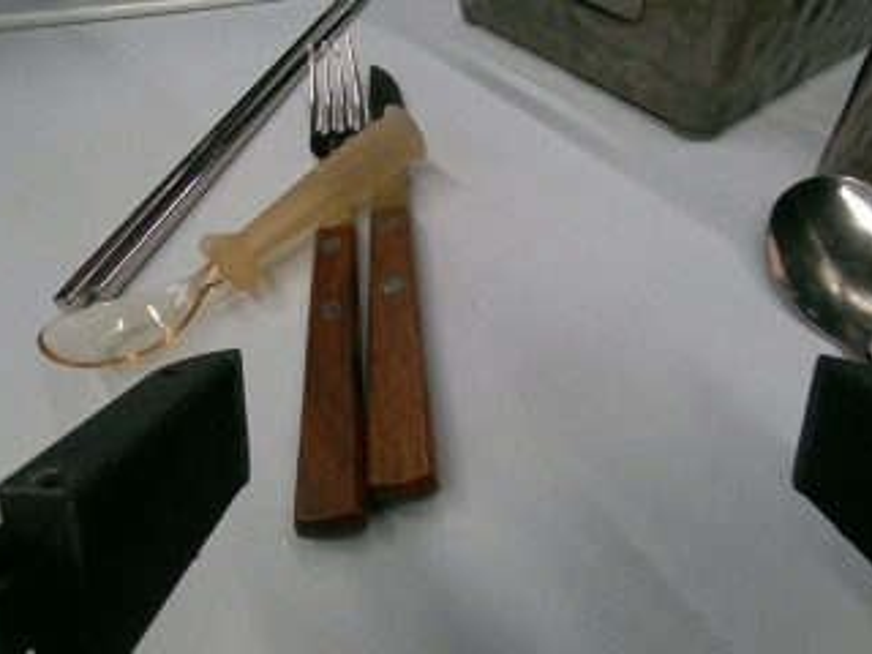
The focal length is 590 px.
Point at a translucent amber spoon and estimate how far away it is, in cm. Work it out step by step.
Position in the image: (104, 333)
Edge pixels: (60, 364), (421, 135)
Size in pixels = sqrt((421 - 60)**2 + (364 - 135)**2) = 428 px
Real size ~ 12.6 cm
Depth = focal length * real size / size in pixels = 590 * 12.6 / 428 = 17.4 cm
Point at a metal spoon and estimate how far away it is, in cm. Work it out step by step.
Position in the image: (835, 241)
Edge pixels: (806, 319), (871, 189)
Size in pixels = sqrt((871 - 806)**2 + (319 - 189)**2) = 145 px
Real size ~ 4.1 cm
Depth = focal length * real size / size in pixels = 590 * 4.1 / 145 = 16.7 cm
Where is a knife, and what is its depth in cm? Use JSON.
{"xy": [401, 440], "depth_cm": 13.7}
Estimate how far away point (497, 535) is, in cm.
13.1
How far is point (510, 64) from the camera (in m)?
0.260
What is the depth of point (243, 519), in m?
0.138
